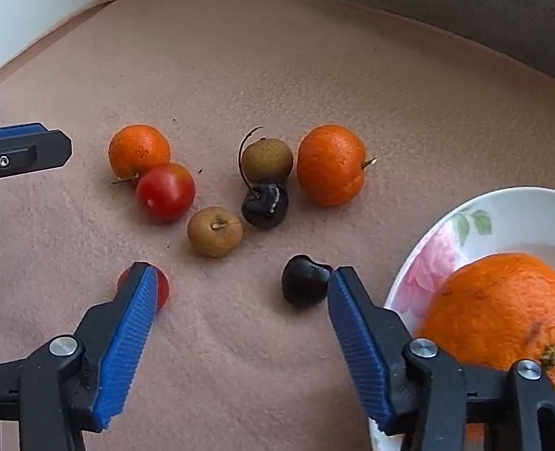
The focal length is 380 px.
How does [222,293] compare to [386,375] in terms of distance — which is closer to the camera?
[386,375]

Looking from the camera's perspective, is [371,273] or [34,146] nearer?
[34,146]

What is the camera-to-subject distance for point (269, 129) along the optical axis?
0.772 ft

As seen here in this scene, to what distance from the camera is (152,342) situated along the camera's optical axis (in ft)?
0.552

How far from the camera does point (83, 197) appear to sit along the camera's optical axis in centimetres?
21.5

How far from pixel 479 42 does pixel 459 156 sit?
10.8cm

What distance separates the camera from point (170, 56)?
28.5 cm

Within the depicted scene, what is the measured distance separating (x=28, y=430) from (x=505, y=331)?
0.125m

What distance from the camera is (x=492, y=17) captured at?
210mm

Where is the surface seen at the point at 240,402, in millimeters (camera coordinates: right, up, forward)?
(-14, -78, 153)

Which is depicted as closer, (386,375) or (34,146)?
(386,375)

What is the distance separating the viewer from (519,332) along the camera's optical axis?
3.92 inches

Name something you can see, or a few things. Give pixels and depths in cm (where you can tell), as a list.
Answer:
- dark cherry (305, 281): 16.9 cm
- small red fruit (161, 288)
- pink blanket (235, 64): 27.2 cm
- floral plate (514, 207): 16.5 cm

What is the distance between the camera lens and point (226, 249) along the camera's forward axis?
7.26 inches

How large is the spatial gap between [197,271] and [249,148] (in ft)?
0.235

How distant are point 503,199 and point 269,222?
12.0 cm

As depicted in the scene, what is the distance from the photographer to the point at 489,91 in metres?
0.237

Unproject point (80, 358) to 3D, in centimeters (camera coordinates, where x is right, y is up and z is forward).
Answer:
(-4.2, -3.0, 7.1)
